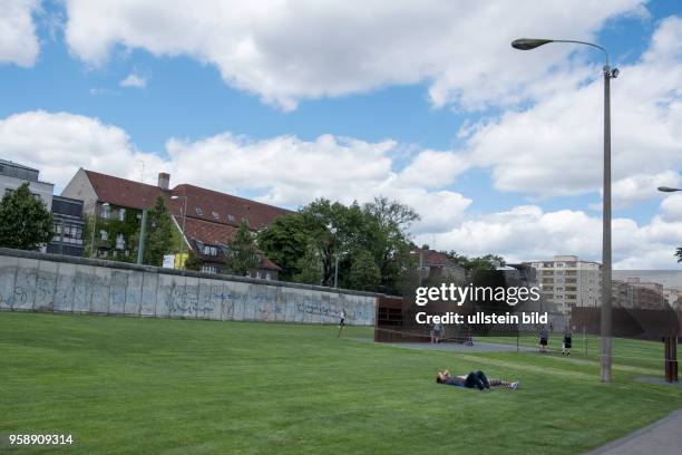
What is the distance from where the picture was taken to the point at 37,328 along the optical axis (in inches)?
907

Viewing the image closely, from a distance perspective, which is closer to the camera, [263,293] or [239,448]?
[239,448]

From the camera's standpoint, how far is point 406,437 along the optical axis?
356 inches

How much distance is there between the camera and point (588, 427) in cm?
1123

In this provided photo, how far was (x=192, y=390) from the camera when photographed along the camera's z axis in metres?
11.7

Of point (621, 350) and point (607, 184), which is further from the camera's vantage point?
point (621, 350)

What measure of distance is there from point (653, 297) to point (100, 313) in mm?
60989

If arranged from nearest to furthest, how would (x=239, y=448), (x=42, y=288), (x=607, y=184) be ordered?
(x=239, y=448)
(x=607, y=184)
(x=42, y=288)

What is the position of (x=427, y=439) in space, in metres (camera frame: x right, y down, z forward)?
(1.28, 3.15, 9.03)

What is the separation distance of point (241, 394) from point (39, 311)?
86.8 feet

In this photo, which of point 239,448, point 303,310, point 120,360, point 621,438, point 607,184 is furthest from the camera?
point 303,310

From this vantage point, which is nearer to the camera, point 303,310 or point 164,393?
point 164,393

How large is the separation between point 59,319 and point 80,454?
82.6ft

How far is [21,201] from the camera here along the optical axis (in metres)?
53.3

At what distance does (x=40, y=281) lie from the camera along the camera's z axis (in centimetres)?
3381

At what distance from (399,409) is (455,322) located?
3111 cm

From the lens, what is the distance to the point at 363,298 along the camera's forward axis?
62625 mm

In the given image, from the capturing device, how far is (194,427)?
852 cm

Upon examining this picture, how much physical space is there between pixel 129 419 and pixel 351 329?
4211 centimetres

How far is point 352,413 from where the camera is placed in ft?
35.2

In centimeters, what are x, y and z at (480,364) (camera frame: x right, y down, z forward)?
(569, 555, 2473)

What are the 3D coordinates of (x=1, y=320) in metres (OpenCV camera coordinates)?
(-13.84, 3.80, 24.81)

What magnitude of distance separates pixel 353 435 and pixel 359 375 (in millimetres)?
8076
